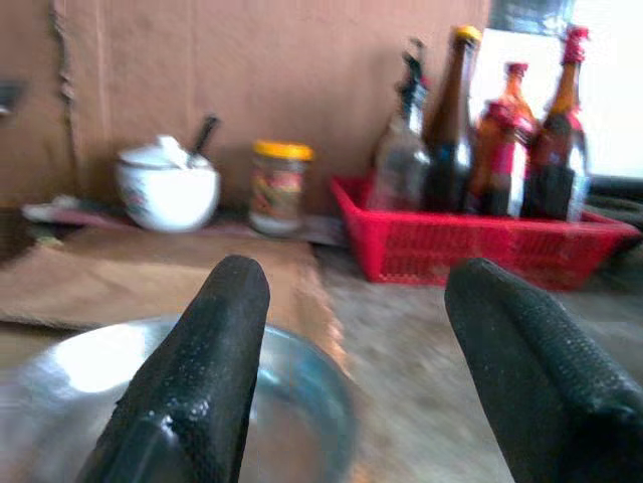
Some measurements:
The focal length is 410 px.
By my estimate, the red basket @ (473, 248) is 416 millimeters from the camera.
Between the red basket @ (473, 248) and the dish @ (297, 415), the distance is 280 millimeters.
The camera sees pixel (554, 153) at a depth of 440 millimeters.
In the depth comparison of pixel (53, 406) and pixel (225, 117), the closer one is pixel (53, 406).
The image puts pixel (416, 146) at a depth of 413 millimeters.
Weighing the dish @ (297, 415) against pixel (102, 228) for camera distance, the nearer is the dish @ (297, 415).
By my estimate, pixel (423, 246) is 409 millimeters from the camera.
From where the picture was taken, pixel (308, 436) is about 192 millimeters away.
